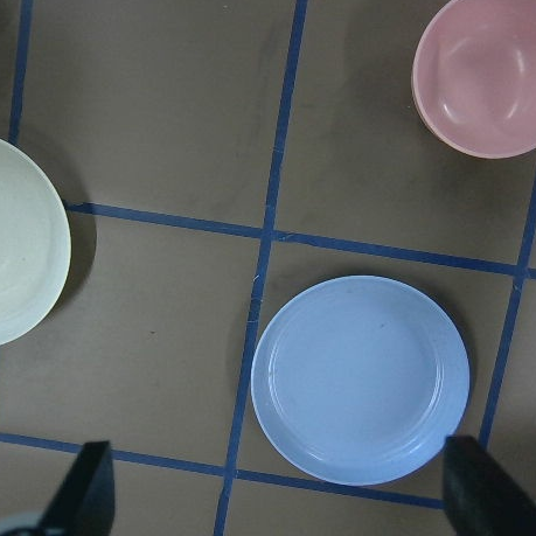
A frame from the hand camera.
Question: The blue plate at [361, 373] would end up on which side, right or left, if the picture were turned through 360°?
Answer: right

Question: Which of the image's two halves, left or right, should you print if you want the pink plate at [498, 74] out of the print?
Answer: left

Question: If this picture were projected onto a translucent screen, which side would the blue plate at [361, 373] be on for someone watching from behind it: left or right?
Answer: left

